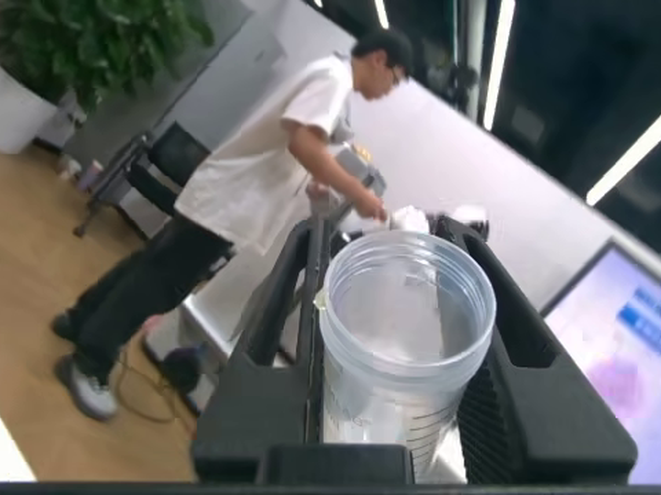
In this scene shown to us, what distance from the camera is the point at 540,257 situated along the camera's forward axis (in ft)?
9.340

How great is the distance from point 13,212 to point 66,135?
4.294 ft

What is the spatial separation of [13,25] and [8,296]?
5.548 feet

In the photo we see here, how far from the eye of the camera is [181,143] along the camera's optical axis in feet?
9.614

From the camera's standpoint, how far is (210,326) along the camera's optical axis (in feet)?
6.582

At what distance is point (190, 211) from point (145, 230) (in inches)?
77.67

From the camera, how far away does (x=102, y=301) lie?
1.531 m

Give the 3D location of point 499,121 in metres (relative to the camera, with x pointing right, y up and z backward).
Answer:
(2.048, 1.527, -5.339)

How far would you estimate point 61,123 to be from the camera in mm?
3149

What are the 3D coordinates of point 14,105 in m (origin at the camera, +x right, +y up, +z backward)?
(-1.767, 0.798, -2.555)

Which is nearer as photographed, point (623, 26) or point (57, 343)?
point (57, 343)

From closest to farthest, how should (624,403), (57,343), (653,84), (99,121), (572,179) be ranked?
(57,343)
(624,403)
(99,121)
(653,84)
(572,179)

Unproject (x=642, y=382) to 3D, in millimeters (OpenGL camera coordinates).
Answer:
(1704, -740, -2344)

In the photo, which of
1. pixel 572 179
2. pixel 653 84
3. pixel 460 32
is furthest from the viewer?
pixel 572 179

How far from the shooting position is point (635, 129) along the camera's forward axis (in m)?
3.949

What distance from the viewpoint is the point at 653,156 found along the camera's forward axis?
13.205ft

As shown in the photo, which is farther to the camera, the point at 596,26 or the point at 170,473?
the point at 596,26

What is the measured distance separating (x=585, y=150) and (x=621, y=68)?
47.84 inches

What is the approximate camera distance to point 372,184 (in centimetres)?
207.6

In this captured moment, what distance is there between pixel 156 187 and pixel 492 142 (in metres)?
2.246

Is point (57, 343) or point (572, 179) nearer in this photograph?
point (57, 343)

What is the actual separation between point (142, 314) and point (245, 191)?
0.537 meters

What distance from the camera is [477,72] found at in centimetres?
479.2
